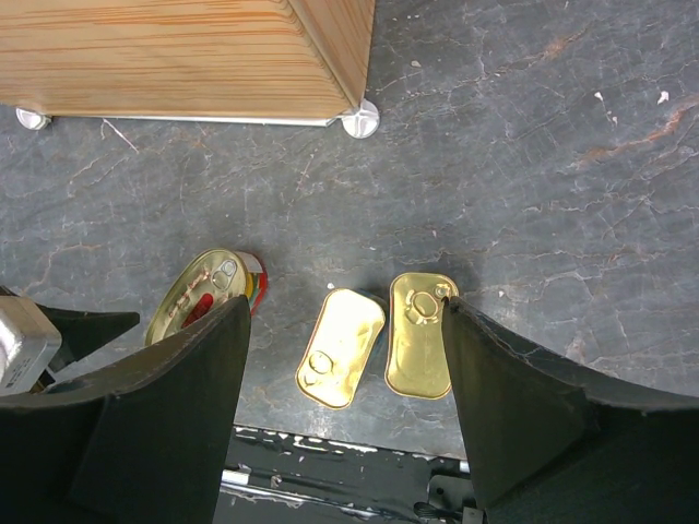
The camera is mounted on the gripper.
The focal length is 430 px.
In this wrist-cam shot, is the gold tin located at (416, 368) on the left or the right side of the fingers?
For the gold tin located at (416, 368), it's right.

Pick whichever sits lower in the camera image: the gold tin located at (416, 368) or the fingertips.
The gold tin located at (416, 368) is lower in the camera image.

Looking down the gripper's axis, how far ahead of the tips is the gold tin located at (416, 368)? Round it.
Around 0.07 m forward.

